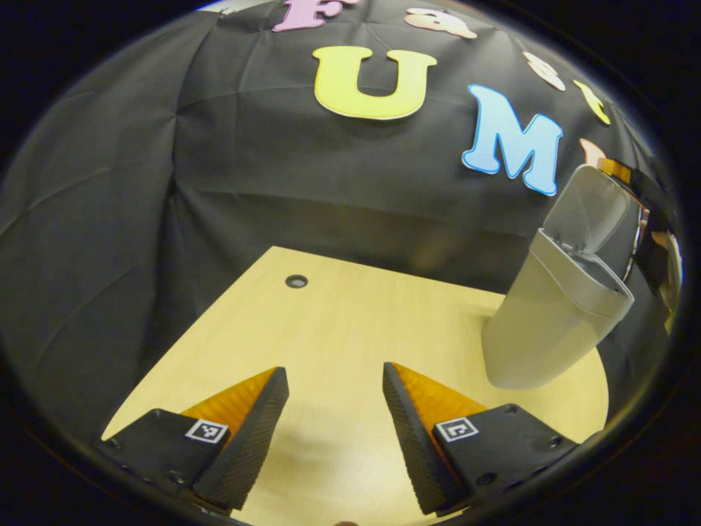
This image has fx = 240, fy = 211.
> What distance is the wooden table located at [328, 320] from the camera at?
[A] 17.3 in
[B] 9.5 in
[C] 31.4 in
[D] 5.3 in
A
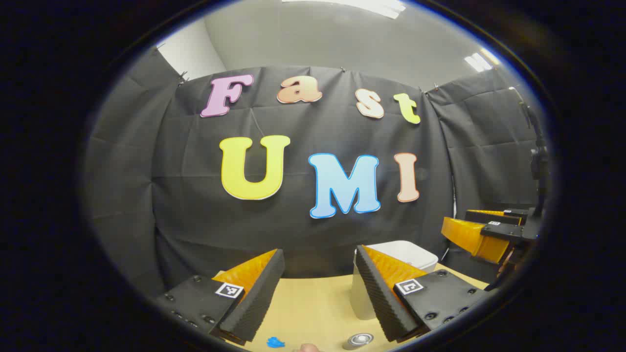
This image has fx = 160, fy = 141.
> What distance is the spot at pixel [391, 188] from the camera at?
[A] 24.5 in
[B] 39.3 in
A
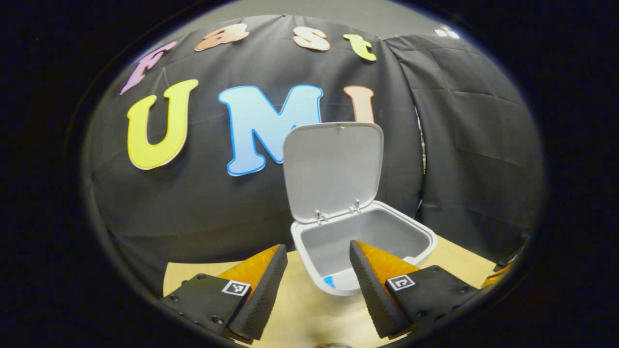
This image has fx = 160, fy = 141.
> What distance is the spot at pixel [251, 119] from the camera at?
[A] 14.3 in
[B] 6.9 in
A
